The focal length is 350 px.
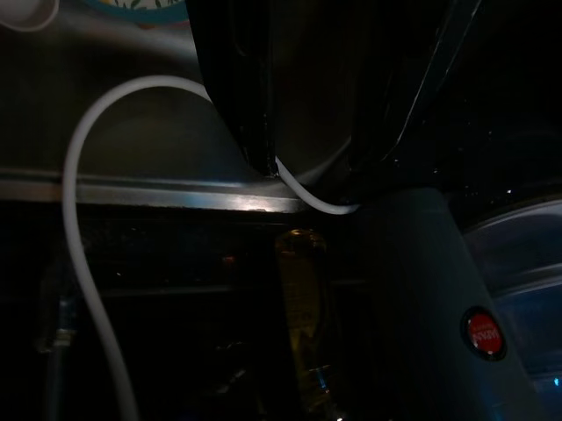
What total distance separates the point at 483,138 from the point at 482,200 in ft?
0.518

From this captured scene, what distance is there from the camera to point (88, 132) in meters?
0.347

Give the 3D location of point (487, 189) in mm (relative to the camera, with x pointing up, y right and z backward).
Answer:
(32, 255, -424)

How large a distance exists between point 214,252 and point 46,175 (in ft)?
0.666

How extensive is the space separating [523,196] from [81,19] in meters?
0.585

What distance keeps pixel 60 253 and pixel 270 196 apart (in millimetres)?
223

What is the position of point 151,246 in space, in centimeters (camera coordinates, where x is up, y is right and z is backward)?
(-3.6, -15.4, -41.4)

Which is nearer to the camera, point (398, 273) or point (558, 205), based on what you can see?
point (398, 273)

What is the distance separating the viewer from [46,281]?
0.307 m

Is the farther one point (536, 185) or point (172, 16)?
point (536, 185)

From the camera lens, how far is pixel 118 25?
1.276ft

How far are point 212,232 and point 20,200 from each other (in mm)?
193

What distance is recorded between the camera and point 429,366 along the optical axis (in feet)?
1.049

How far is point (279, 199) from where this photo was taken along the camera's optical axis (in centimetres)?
41.9

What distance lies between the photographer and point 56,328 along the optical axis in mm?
299

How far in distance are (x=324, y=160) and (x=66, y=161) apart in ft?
0.847

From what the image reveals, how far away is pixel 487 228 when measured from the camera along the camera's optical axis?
0.489 m

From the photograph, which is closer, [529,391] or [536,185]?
[529,391]

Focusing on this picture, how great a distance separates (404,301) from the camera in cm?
34.7

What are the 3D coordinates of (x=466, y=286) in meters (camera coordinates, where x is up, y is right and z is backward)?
(-0.069, 0.182, -0.338)

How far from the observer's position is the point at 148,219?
38.4 cm
